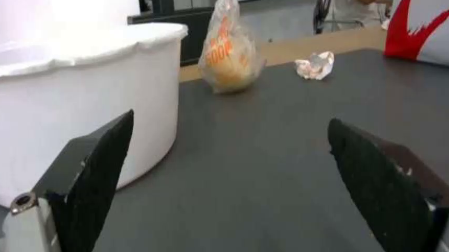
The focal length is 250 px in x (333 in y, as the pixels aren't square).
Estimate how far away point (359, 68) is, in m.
0.437
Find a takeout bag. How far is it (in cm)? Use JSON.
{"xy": [230, 63], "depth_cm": 35.3}
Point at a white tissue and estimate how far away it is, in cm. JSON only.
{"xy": [318, 67], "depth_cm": 40.1}
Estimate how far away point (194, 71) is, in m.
0.546
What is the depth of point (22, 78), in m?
0.151
